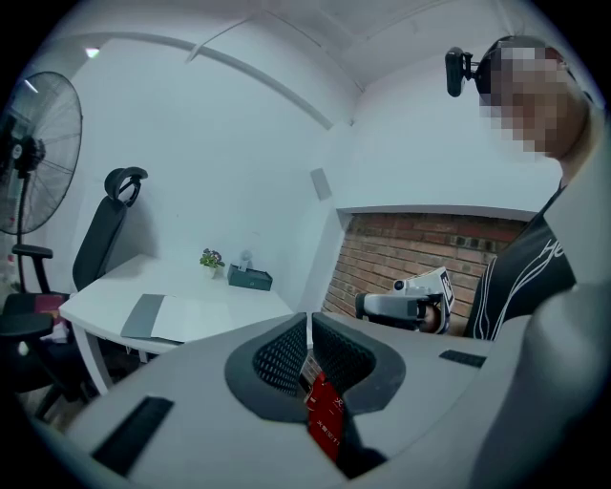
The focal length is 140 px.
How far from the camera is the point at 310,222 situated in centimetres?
106.5

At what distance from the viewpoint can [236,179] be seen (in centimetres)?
75.6

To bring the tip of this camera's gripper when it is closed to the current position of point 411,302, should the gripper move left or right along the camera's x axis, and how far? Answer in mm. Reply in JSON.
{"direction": "right", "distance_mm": 118}

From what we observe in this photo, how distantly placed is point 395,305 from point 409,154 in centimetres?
89.8

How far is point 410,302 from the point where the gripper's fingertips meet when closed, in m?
0.121

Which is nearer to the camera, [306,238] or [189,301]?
[189,301]

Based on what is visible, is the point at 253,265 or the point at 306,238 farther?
the point at 306,238

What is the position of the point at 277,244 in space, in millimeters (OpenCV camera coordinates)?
(-191, 11, 948)

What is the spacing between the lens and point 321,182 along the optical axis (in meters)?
0.989

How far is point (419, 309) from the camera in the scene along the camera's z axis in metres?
0.154

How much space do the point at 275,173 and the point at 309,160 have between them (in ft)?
1.005

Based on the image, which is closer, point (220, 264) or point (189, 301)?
point (189, 301)

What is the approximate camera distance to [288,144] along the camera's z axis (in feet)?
2.942

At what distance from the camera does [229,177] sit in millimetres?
735

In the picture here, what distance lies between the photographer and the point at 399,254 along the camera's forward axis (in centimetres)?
69.8

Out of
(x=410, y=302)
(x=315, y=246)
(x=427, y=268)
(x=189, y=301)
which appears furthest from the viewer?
(x=315, y=246)

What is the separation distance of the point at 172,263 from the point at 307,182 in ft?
3.296

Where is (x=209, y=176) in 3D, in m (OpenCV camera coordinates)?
(-0.536, -0.369, 0.674)

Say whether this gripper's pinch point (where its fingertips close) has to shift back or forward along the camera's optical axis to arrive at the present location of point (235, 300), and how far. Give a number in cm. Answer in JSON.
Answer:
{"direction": "forward", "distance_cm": 45.2}

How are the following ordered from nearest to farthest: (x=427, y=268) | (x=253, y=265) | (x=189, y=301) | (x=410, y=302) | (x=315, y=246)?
(x=410, y=302) → (x=189, y=301) → (x=427, y=268) → (x=253, y=265) → (x=315, y=246)

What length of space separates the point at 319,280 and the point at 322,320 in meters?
0.931

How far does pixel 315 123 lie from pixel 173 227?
1250mm

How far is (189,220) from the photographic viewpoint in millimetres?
650

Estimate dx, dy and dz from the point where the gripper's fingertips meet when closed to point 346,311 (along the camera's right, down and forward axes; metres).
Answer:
(0.246, 0.388, 0.736)

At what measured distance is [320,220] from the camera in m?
1.009

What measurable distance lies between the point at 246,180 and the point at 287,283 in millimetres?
743

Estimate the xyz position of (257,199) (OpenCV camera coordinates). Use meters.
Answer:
(-0.299, -0.267, 0.841)
